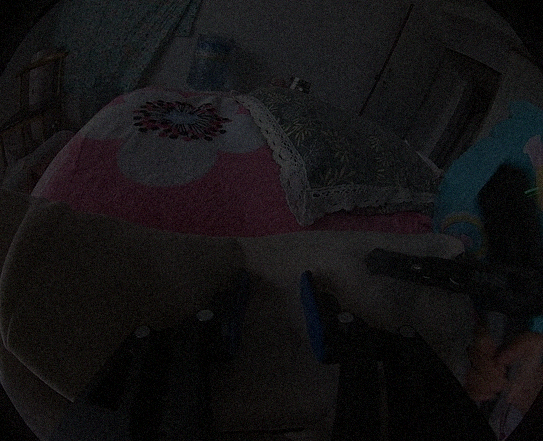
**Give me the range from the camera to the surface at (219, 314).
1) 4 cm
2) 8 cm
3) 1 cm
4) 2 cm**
2) 8 cm

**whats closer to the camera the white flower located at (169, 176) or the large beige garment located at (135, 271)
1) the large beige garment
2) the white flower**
1) the large beige garment

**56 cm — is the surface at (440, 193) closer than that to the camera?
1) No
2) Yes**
2) Yes

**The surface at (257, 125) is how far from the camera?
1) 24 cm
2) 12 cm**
1) 24 cm

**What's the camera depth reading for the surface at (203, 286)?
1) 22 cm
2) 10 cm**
2) 10 cm

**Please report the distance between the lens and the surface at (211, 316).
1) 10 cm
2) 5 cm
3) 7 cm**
3) 7 cm

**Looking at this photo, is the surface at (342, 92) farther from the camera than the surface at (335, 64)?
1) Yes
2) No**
1) Yes

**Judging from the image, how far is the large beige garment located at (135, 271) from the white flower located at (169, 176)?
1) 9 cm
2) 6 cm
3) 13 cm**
1) 9 cm

